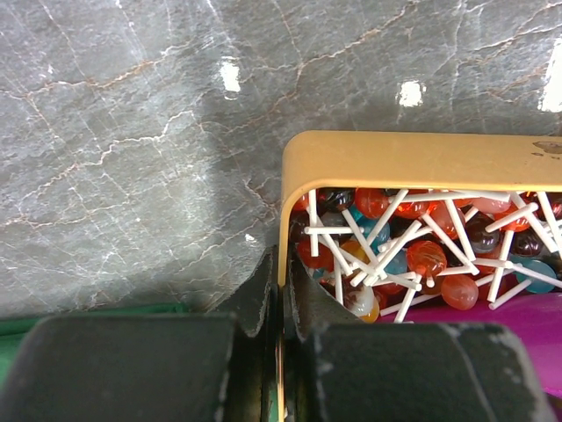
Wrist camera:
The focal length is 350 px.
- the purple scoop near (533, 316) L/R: Right.
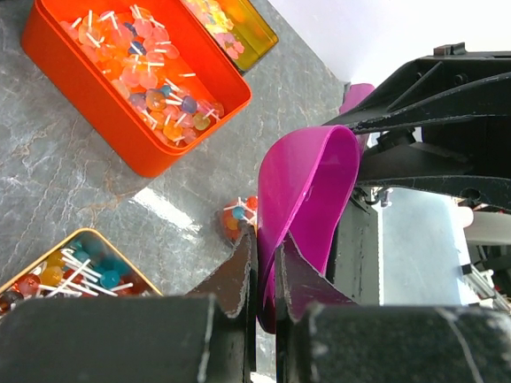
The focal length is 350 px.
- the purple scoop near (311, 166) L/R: Right.
